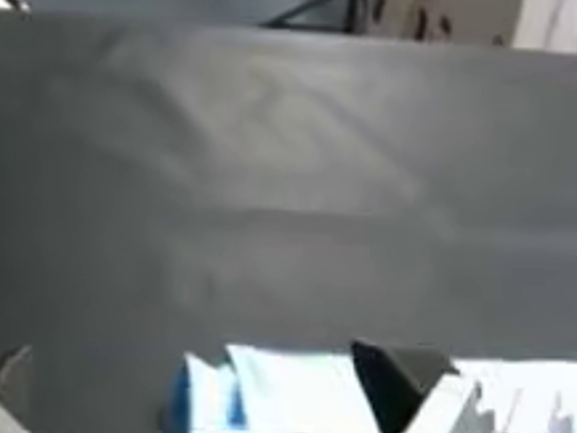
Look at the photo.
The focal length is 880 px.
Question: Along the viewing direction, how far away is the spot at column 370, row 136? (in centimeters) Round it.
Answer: Around 44 centimeters.

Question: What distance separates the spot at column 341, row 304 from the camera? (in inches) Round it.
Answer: The camera is 13 inches from the spot at column 341, row 304.

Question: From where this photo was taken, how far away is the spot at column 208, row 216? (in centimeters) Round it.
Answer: I'd estimate 36 centimeters.

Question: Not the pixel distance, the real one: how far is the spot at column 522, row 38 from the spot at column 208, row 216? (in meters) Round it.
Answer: Straight line: 1.06 meters.

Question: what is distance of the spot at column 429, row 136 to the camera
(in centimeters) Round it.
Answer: It's about 45 centimeters away.

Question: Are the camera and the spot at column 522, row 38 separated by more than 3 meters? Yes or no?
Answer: No.

